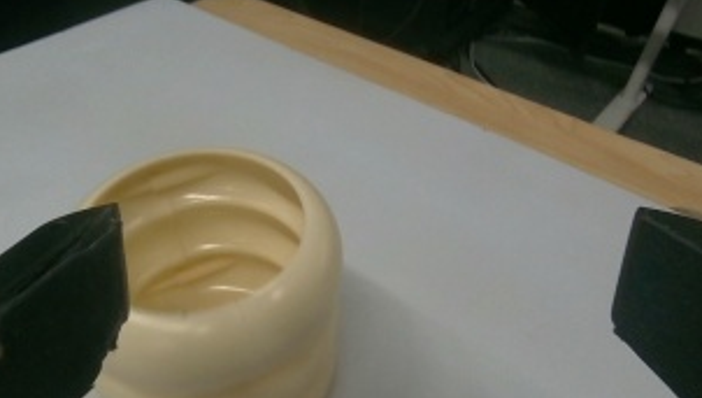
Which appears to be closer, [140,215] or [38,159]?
[140,215]

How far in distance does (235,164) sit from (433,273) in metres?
0.137

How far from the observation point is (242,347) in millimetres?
153

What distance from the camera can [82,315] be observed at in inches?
2.73

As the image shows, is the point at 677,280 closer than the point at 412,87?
Yes

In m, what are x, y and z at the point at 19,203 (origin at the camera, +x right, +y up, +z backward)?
(-0.213, -0.003, -0.310)

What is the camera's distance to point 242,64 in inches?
17.84

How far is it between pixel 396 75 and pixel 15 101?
0.334 meters

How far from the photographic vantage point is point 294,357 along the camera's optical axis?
0.555ft

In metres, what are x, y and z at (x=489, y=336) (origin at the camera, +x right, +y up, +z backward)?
(0.069, -0.070, -0.261)

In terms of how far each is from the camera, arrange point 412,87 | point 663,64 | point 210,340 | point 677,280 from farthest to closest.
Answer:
point 663,64, point 412,87, point 210,340, point 677,280

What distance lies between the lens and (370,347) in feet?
0.825

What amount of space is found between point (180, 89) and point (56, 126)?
0.100 m

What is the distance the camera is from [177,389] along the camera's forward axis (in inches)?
6.13

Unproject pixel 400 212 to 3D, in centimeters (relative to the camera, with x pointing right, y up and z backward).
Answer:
(3.1, -0.9, -32.3)

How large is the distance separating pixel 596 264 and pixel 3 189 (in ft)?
1.229

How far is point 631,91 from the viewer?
158.1 cm

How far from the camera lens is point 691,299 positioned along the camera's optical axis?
0.076 m

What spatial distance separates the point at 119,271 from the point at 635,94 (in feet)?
5.835

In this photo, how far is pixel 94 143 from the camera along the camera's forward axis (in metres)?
0.358

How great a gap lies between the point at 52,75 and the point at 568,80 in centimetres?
166.8

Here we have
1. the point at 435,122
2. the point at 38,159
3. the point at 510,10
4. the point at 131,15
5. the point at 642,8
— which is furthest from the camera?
the point at 510,10

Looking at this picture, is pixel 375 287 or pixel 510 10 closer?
pixel 375 287
